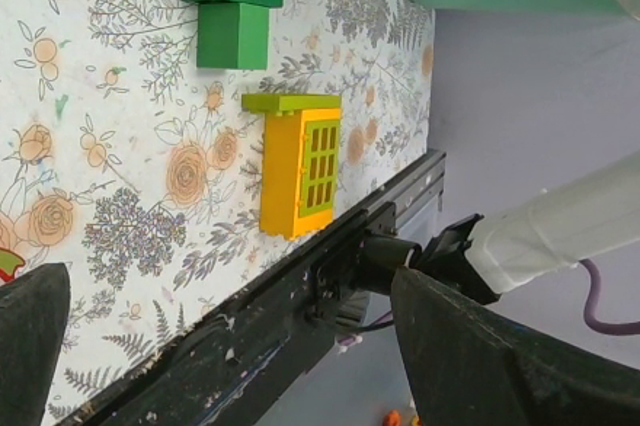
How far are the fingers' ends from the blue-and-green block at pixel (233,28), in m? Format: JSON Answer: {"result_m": 0.225}
